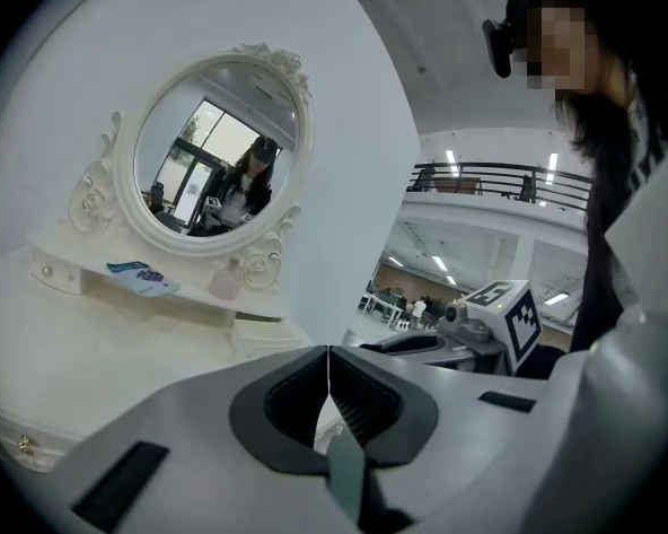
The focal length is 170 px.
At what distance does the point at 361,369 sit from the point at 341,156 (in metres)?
0.711

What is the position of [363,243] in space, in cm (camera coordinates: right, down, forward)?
(15.1, -12.0, 84.6)

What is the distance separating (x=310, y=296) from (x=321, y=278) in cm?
8.9

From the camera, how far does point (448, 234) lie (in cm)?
319.8

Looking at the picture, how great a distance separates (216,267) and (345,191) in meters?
0.552

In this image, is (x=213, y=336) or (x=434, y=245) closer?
(x=213, y=336)

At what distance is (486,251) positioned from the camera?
2.944 m

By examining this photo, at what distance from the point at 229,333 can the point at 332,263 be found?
0.480 m

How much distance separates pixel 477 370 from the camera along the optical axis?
11.8 centimetres

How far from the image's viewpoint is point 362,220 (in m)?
0.789

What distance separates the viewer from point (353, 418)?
0.075 metres

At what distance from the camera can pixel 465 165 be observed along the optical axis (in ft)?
8.274

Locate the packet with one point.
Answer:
(141,278)

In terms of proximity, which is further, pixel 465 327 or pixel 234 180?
pixel 234 180

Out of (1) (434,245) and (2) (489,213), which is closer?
(2) (489,213)

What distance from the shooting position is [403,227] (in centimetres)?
396.0

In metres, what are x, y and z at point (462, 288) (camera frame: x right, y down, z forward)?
(3.826, 0.667, 4.392)

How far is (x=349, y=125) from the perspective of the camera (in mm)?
562

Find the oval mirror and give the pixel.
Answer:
(217, 141)
